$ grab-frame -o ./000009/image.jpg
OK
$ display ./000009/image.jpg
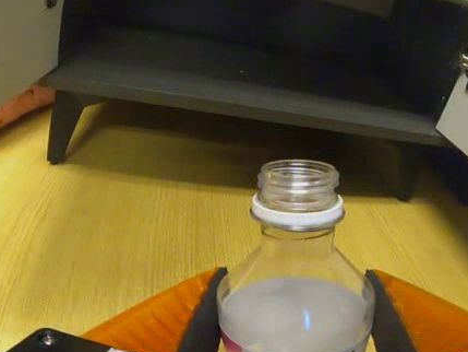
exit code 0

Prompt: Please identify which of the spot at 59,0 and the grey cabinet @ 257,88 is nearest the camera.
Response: The spot at 59,0.

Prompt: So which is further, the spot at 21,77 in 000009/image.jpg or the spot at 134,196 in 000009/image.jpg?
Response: The spot at 134,196 in 000009/image.jpg.

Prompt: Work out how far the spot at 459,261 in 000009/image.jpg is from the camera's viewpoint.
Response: About 32.8 cm.

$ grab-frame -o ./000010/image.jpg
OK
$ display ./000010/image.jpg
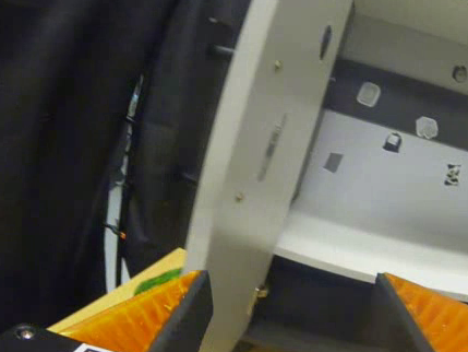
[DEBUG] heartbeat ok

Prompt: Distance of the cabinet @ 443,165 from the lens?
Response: About 58.5 cm.

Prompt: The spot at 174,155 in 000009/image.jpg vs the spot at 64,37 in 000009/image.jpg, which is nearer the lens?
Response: The spot at 64,37 in 000009/image.jpg.

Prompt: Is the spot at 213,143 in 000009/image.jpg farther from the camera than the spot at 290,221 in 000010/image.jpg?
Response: No.

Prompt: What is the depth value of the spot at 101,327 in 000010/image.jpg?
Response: About 10.2 cm.

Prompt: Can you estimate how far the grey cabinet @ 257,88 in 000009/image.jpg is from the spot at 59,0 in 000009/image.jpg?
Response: About 22.0 cm.

